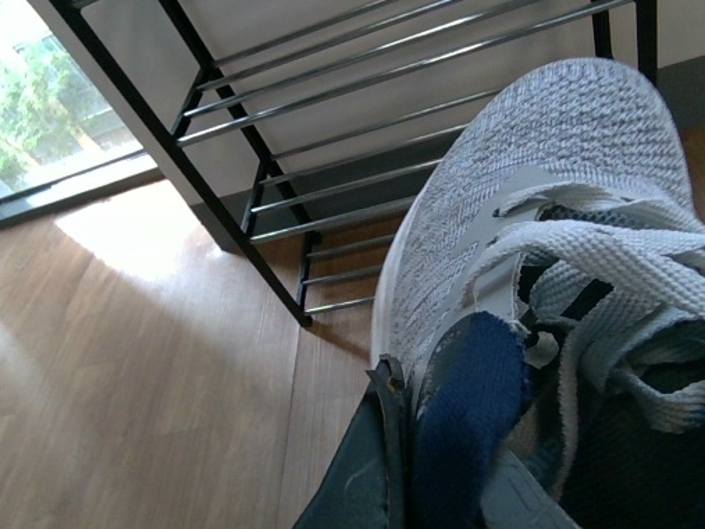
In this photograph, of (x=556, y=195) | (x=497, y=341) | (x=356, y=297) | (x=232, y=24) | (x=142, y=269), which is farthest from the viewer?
(x=142, y=269)

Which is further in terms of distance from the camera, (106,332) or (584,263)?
(106,332)

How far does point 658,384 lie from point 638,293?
0.027 m

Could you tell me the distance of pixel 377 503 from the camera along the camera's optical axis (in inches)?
2.45

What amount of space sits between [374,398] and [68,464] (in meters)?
0.916

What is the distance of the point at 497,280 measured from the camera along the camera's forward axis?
90 millimetres

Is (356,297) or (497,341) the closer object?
(497,341)

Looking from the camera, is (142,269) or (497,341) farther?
(142,269)

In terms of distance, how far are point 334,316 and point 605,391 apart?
73.2cm

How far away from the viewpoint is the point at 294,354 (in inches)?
31.85

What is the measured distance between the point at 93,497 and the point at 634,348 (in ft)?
2.803

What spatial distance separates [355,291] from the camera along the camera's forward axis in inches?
32.77

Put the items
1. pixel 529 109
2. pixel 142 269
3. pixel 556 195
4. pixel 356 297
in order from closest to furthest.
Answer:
pixel 556 195 < pixel 529 109 < pixel 356 297 < pixel 142 269

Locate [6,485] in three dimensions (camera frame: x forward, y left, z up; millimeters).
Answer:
(857, 536, -341)

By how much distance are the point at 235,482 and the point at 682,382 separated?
696 millimetres

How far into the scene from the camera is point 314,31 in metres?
0.604

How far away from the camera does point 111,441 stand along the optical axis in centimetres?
83.2

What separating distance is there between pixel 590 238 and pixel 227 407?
767 mm

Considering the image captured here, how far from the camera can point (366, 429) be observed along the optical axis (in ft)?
0.242

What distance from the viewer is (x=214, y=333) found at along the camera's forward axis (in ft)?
2.967

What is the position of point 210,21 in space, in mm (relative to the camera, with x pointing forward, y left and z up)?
(624, 161, 276)

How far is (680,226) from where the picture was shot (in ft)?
0.357

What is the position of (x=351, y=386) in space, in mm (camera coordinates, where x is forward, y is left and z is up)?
(735, 2, -160)
